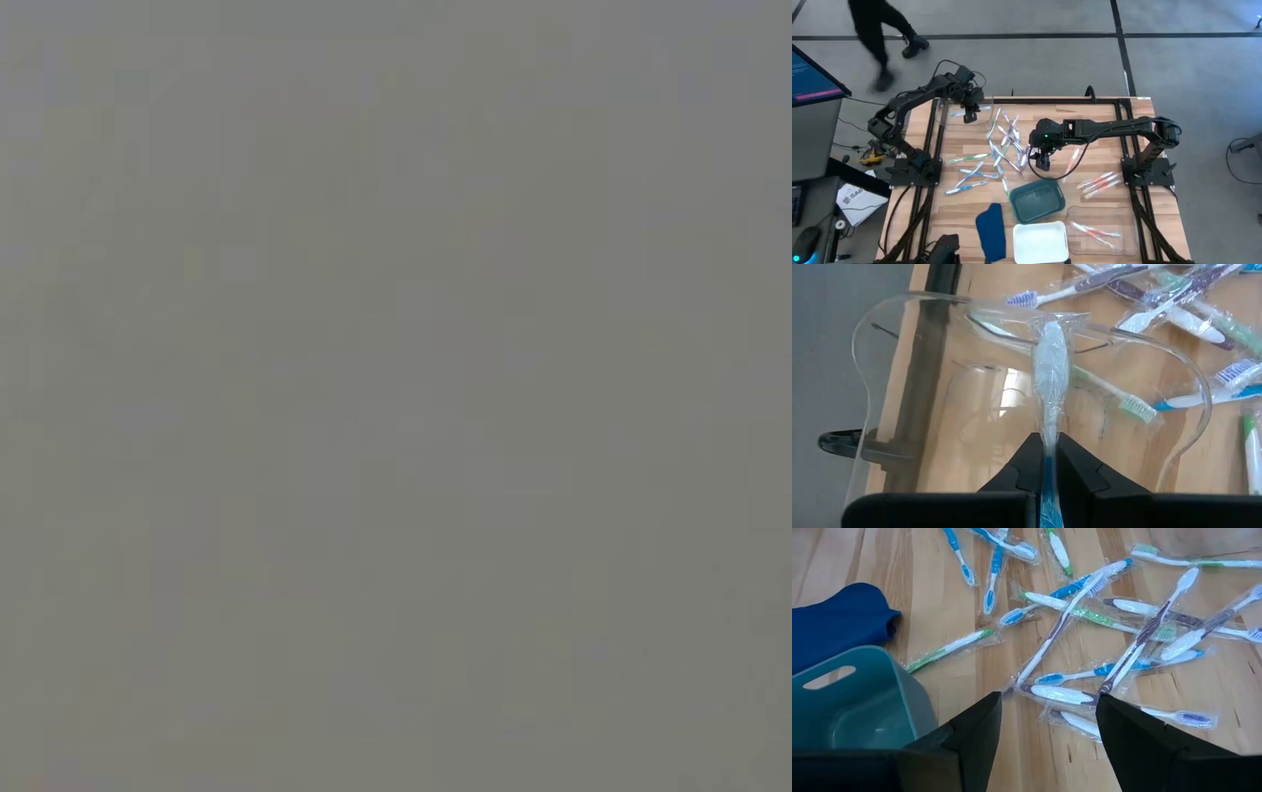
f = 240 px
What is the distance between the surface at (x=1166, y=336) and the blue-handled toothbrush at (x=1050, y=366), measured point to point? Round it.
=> 17 centimeters
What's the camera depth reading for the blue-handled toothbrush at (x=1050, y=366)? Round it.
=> 10 centimeters
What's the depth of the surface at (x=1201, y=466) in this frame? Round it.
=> 20 centimeters
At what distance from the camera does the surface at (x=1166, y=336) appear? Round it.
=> 21 centimeters
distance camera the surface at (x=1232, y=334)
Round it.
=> 20 centimeters
